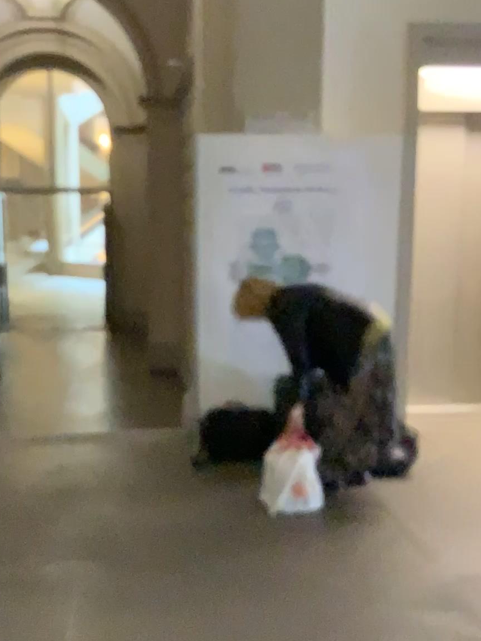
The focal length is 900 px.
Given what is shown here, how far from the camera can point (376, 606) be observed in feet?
11.2

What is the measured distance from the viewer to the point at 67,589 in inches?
139

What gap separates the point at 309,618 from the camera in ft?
10.9

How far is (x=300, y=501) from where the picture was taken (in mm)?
4471

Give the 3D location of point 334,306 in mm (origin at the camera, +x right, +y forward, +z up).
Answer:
(486, 4715, 73)

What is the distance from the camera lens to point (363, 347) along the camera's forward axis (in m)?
4.67

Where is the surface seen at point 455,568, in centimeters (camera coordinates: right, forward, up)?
(91, 380, -105)

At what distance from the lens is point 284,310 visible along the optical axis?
479cm

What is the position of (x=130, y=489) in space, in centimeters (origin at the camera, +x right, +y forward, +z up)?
(-60, 482, -91)

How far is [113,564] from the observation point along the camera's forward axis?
12.5 feet

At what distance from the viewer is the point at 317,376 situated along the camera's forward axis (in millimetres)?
4736

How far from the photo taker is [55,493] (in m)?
4.70
